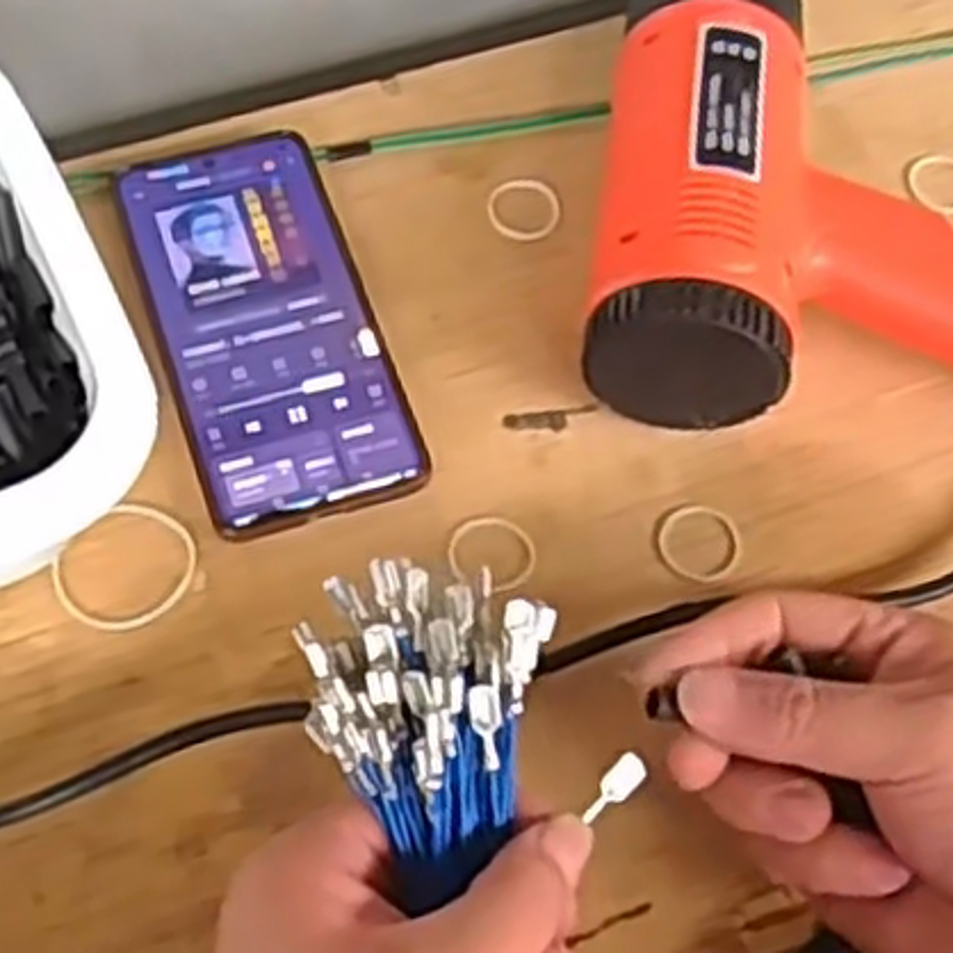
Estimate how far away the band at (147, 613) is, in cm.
49.2
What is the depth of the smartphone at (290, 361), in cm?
53.6
